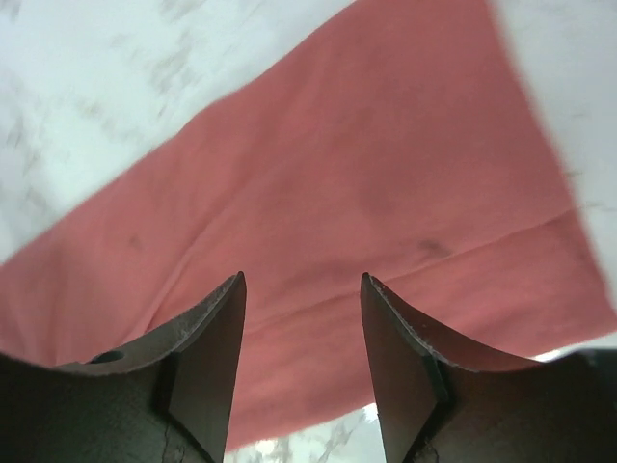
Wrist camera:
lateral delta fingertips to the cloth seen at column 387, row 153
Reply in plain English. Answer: 5.0 cm right, more or less.
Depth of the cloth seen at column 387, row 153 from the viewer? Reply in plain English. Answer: The depth is 22.4 cm.
